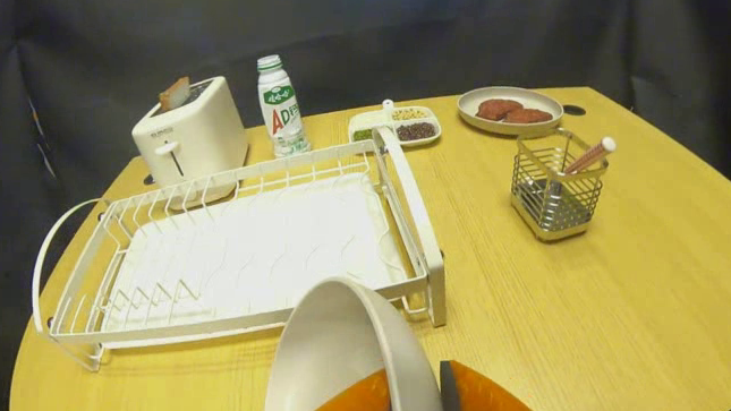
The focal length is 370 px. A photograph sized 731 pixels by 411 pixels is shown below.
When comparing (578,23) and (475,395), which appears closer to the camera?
(475,395)

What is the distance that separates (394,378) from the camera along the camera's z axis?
4.07 inches

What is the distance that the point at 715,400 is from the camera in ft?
0.498

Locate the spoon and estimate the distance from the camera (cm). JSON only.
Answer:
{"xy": [589, 156], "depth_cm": 27.3}

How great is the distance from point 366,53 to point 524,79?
0.441m

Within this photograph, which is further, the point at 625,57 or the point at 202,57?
the point at 625,57

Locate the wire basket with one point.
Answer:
(558, 188)

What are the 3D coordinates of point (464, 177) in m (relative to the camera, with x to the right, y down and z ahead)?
(0.135, -0.046, 0.499)

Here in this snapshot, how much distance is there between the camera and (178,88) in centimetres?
51.0

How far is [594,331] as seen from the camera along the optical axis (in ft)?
0.840

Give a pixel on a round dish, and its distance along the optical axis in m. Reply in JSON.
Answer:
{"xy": [510, 109], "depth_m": 0.638}

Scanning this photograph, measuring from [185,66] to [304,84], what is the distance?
0.301m

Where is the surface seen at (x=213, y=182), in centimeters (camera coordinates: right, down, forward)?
(-20.5, -3.6, 47.0)

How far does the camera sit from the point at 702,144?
0.687 m

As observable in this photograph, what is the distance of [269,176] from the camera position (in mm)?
547

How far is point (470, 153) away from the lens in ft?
1.817

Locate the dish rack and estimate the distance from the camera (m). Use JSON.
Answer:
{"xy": [238, 258], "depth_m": 0.402}

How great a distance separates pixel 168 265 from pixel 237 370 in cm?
19.6

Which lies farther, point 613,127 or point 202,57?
point 202,57

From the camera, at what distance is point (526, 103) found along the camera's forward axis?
667 millimetres

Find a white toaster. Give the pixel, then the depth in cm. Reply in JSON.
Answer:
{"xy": [190, 137], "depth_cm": 45.2}

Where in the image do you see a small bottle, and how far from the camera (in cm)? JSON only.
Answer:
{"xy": [281, 105], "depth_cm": 52.1}

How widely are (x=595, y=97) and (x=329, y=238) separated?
27.44 inches
